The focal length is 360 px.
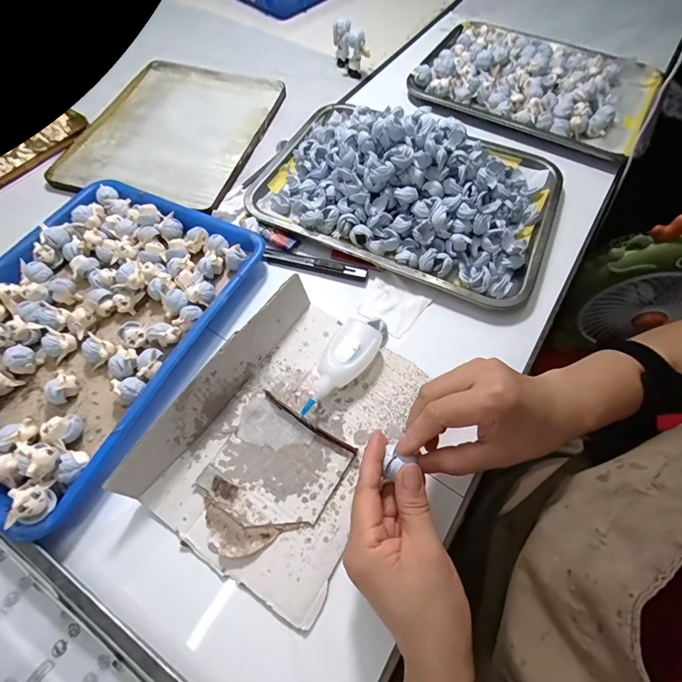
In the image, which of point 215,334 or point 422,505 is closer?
point 422,505

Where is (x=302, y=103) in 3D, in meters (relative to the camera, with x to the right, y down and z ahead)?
(-0.057, -0.356, 0.540)

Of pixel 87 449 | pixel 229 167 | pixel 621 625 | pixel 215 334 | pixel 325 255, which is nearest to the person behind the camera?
pixel 621 625

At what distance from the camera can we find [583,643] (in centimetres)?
18.4

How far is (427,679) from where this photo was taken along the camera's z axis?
19.9cm

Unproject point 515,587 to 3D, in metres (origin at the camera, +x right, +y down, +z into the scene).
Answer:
(0.116, 0.163, 0.239)

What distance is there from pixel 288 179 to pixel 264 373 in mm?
264

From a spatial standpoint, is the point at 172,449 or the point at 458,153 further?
the point at 458,153

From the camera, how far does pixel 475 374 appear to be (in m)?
0.24

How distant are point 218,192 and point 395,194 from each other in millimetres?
223

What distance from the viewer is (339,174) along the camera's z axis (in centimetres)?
41.2

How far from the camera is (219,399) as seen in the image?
1.051 feet

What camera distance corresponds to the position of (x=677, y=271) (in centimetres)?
46.1

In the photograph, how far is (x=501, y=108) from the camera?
489mm

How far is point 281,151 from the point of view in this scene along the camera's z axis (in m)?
0.48

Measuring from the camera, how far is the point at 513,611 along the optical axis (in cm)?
23.1

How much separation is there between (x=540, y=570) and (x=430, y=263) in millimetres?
284

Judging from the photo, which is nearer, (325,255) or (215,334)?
(215,334)

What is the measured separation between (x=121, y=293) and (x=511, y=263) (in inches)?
16.02

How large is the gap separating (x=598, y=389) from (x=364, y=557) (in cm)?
20.0

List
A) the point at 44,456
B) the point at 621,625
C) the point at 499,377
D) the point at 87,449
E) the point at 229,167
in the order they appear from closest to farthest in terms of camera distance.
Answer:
the point at 621,625 → the point at 499,377 → the point at 44,456 → the point at 87,449 → the point at 229,167

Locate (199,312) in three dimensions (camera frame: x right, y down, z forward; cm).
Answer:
(-14.0, -2.9, 35.6)

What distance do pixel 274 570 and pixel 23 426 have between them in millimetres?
240
